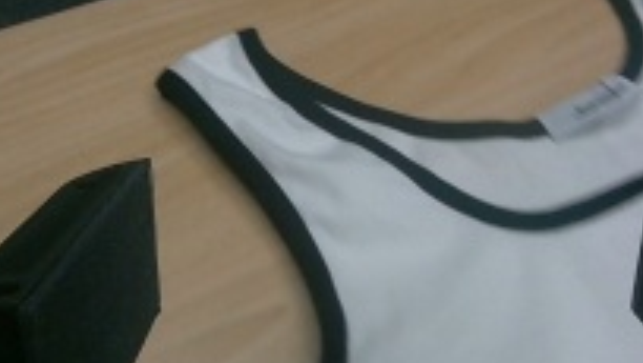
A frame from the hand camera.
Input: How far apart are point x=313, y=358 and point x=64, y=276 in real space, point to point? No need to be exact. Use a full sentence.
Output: Point x=313, y=358 and point x=64, y=276 are 6 inches apart.
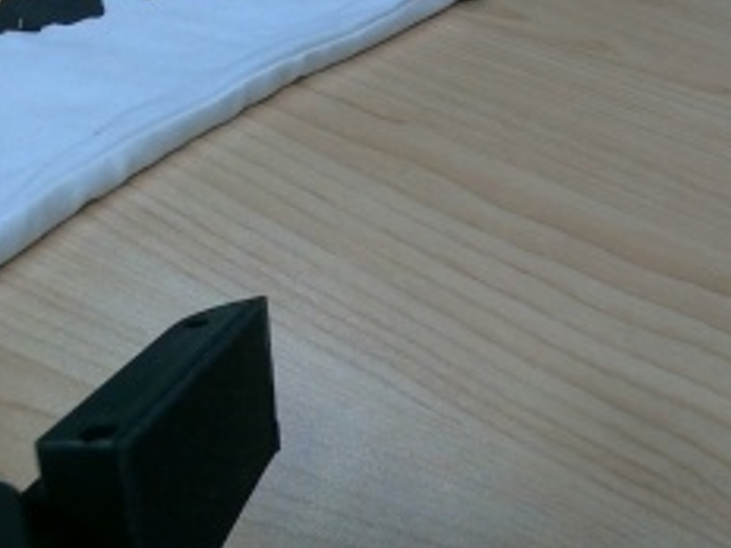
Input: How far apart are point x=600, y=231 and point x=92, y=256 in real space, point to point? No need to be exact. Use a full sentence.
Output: Point x=600, y=231 and point x=92, y=256 are 5 inches apart.
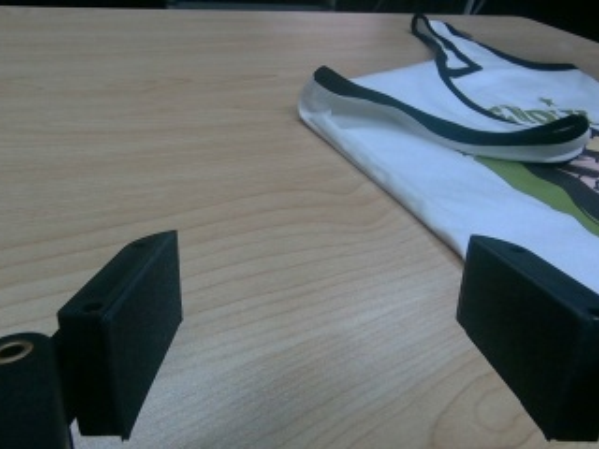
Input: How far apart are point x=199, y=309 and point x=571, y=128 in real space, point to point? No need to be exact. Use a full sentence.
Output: Point x=199, y=309 and point x=571, y=128 are 10 inches apart.
